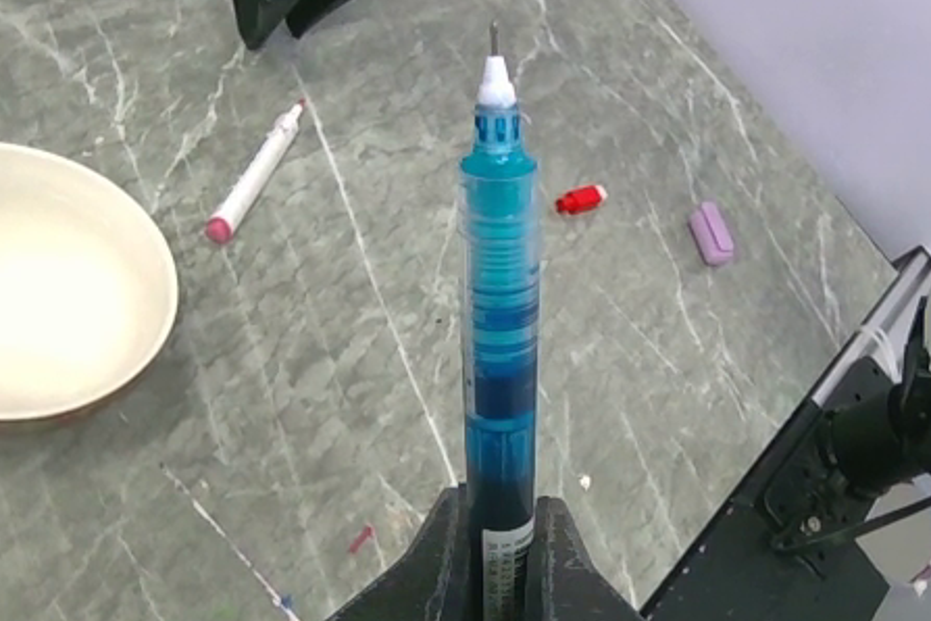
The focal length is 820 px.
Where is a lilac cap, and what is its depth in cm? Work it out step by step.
Pixel: (713, 242)
Opposite edges: (698, 210), (725, 264)
Span in the image = √((725 − 698)² + (264 − 210)²) = 60 px
Actual span ≈ 4.5 cm
Distance = focal length × actual span / span in the image = 820 × 4.5 / 60 = 61.5 cm
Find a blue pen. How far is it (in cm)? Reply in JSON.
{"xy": [500, 317], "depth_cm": 10.0}
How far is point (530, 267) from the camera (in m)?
0.10
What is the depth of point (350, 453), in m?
0.40
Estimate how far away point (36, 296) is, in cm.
34.0
